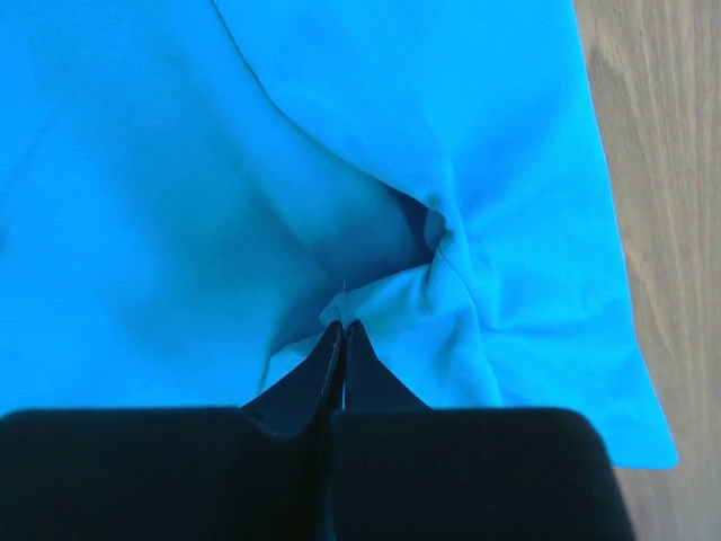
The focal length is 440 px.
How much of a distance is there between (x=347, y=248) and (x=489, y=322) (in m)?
0.070

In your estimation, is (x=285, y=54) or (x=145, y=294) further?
(x=145, y=294)

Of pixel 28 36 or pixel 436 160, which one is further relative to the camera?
pixel 436 160

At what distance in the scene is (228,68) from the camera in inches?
5.14

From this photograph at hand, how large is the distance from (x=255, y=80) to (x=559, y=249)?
13.9 cm

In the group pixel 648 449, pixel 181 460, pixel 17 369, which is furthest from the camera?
pixel 648 449

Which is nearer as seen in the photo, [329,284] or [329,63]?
[329,63]

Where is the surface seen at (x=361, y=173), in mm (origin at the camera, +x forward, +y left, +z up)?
(157, 1, 35)

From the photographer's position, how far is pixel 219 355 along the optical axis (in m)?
0.171

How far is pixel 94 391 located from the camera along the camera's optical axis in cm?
16.2

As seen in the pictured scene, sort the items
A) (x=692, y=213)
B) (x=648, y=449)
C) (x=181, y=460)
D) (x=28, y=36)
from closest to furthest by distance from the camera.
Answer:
(x=181, y=460), (x=28, y=36), (x=692, y=213), (x=648, y=449)

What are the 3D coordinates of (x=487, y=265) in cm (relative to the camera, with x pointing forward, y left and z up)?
(18.0, -5.0, 0.3)

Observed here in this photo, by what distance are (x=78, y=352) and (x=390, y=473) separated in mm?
161

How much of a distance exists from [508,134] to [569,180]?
0.115 ft

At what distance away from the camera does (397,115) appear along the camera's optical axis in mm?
149

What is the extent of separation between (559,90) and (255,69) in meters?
0.109

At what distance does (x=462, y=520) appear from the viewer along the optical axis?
0.095 ft

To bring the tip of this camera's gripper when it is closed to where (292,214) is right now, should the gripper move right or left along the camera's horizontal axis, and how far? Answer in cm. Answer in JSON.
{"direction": "left", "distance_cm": 1.9}

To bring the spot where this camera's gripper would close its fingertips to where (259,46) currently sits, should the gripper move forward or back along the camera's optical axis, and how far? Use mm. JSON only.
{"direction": "back", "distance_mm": 20}

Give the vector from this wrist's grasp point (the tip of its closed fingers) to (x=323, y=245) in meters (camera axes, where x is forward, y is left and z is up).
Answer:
(0.016, 0.009, 0.030)

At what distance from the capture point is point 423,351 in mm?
183

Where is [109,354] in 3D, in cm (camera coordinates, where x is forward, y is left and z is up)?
(15.8, 9.1, -2.9)

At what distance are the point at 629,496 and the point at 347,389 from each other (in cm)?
36.3

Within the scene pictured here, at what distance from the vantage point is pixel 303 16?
12.9cm

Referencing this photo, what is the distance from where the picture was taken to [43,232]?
135 mm

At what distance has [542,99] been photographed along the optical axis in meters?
0.162

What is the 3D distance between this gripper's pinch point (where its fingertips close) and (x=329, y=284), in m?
0.029
